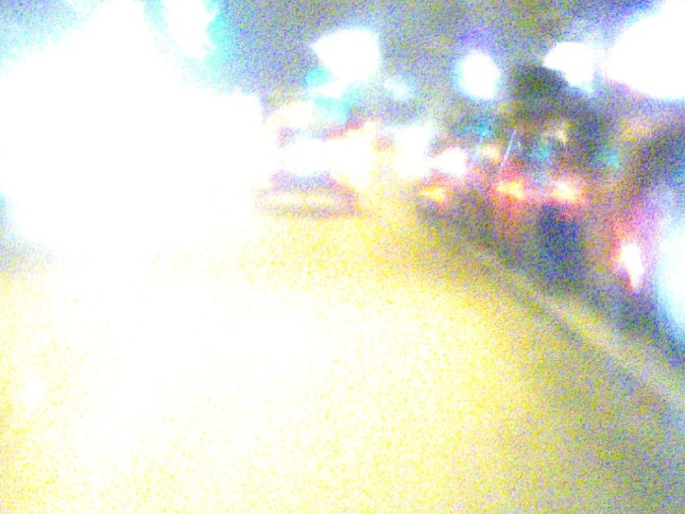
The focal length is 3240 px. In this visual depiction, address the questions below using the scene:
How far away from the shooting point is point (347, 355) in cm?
1975

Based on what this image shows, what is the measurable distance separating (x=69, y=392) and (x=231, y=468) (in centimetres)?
362

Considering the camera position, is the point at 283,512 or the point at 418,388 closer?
the point at 283,512

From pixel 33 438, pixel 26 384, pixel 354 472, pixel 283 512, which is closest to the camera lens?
pixel 283 512

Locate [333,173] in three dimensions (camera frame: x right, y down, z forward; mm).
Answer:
(-153, -1357, 52920)

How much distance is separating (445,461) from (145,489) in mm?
1782

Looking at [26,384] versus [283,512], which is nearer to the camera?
[283,512]

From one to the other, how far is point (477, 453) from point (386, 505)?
1.65m

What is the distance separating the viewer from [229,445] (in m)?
14.8

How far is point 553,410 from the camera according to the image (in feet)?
54.0

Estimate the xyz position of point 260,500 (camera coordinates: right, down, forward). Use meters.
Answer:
(-0.32, 0.94, 12.56)

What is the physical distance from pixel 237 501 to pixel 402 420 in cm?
331

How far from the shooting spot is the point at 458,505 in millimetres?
12730

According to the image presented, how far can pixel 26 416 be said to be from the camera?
16.2m

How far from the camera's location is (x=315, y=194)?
174 feet

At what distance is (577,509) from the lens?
12389mm

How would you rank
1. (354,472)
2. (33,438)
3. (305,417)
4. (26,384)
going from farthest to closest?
(26,384), (305,417), (33,438), (354,472)

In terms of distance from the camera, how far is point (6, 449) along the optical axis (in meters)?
14.6

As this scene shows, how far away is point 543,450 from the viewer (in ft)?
48.2

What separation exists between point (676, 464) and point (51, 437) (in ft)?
9.62

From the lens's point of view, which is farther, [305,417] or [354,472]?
[305,417]

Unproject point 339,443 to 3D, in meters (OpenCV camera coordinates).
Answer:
(-0.01, 0.84, 14.76)

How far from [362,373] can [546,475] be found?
5.31 metres
